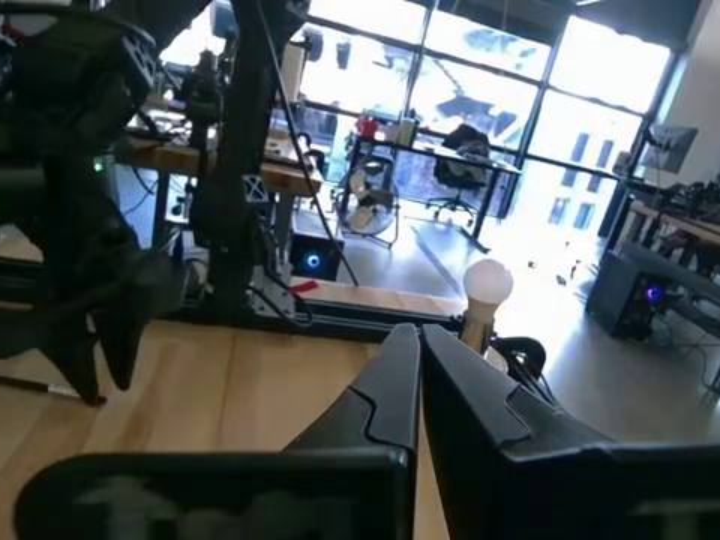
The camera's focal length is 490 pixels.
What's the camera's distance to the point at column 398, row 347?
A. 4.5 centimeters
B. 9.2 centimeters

B

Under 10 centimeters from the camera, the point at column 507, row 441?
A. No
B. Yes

B

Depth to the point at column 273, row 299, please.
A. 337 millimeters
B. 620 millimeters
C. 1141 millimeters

B

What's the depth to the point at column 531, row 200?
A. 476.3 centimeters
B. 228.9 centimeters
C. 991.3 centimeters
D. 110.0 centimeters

A

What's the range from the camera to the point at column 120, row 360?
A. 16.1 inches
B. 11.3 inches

A

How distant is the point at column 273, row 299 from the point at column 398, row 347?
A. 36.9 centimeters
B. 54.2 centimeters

B

